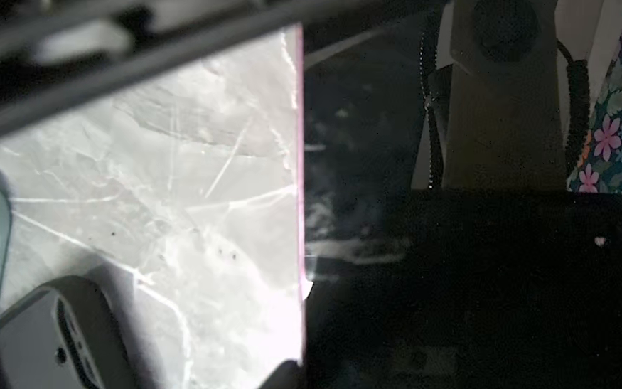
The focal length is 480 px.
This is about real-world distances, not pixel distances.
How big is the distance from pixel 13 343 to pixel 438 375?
214mm

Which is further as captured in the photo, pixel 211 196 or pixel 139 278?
pixel 139 278

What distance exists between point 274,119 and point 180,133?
4.1cm

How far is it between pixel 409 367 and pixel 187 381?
0.136 m

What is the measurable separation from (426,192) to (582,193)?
0.026 m

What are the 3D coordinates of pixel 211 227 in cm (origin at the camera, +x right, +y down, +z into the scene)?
(-3.2, 0.9, 19.5)

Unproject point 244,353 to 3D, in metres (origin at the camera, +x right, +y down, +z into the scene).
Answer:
(-0.019, 0.050, 0.193)

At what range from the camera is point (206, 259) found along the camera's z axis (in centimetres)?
19.8

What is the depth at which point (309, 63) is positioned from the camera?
3.24 inches

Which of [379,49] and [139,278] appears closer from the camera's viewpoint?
[379,49]

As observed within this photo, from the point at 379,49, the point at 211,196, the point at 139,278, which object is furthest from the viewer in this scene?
the point at 139,278

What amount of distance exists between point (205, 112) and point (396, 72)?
0.122 metres

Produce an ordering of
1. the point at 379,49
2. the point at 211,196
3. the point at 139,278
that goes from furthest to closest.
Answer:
1. the point at 139,278
2. the point at 211,196
3. the point at 379,49

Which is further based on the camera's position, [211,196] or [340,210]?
[211,196]

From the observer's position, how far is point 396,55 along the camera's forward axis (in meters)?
0.077

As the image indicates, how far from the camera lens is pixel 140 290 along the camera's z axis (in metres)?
0.218

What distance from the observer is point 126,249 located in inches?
8.64

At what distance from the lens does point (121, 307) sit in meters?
0.224

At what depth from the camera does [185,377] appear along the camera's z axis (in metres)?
0.210

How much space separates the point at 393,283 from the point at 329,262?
12 millimetres

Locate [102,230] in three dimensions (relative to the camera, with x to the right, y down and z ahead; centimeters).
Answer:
(-7.4, 1.0, 22.6)

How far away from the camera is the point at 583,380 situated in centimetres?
7.9

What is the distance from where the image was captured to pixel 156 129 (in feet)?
0.669
